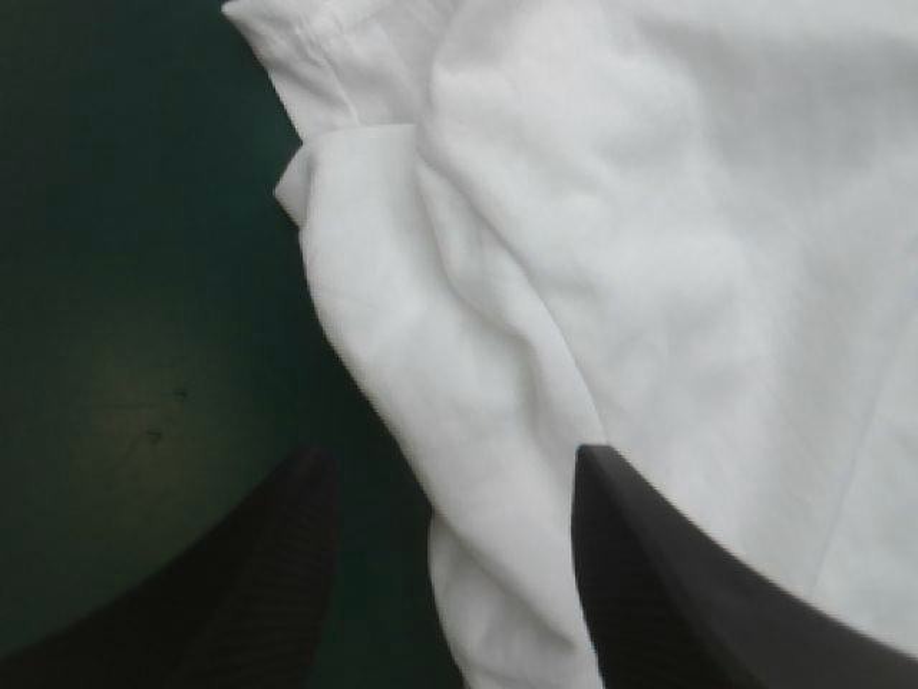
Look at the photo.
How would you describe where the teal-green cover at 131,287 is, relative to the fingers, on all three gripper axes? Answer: 9.6 centimetres to the left, 0.3 centimetres up, 10.1 centimetres forward.
